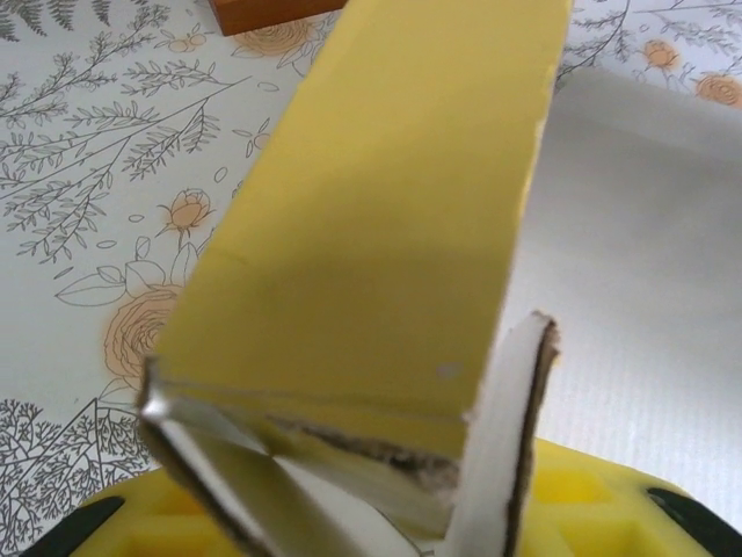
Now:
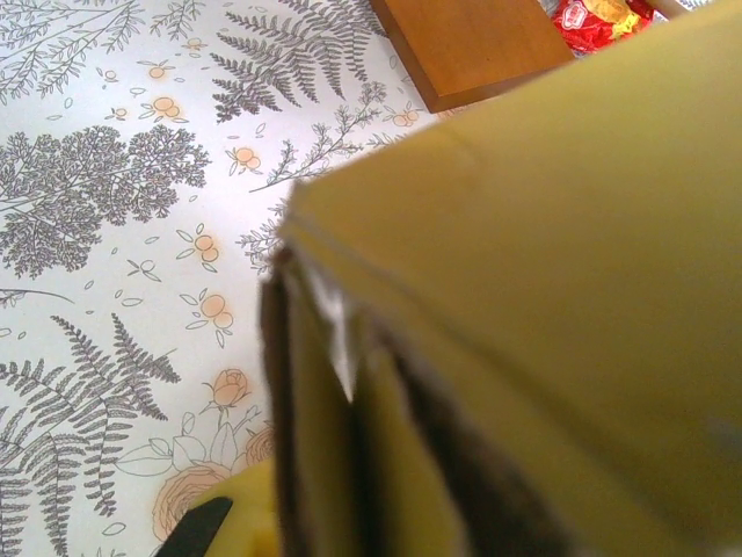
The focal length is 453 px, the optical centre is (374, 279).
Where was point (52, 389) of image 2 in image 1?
out of view
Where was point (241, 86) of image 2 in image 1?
out of view
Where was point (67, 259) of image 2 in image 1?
out of view
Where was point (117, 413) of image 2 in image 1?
out of view
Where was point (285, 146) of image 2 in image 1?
[9, 80]
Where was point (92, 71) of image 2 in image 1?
out of view
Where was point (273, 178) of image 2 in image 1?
out of view
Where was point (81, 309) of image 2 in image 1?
out of view
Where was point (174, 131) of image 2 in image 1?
out of view
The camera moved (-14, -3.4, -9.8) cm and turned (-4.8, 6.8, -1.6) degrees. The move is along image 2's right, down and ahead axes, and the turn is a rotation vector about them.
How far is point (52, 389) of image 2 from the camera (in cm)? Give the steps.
Match in image 1: out of view, so can't triangulate
Depth ~ 21.6 cm
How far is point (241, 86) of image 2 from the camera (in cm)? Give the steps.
Match in image 1: out of view, so can't triangulate
Depth ~ 29.0 cm
